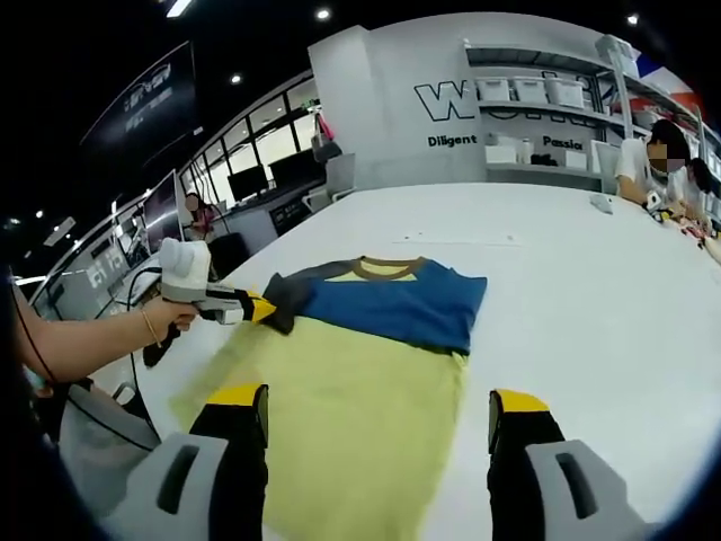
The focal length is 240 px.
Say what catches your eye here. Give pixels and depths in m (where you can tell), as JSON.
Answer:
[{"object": "white table", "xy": [586, 304]}, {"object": "tan collar", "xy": [389, 268], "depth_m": 0.422}, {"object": "person", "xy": [665, 158]}]

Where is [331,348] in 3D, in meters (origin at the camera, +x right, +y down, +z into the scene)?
(-0.054, 0.084, 0.289)

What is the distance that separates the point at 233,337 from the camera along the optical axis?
0.347m

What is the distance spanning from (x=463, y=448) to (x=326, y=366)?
178 mm

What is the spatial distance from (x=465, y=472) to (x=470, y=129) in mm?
2724

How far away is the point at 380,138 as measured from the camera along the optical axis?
2222mm

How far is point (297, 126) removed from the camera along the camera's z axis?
2.998m

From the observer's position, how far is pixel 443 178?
105.2 cm

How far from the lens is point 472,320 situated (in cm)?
26.7

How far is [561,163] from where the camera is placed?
56.06 inches

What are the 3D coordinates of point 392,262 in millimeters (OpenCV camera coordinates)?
(33, -38, 439)

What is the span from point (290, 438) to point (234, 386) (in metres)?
0.125

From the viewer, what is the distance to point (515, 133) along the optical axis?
1.791 meters

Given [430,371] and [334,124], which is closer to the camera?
[430,371]

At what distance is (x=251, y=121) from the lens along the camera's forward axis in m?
3.103

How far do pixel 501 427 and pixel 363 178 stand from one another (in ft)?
8.689

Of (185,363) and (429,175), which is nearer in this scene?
(185,363)

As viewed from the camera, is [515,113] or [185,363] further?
[515,113]
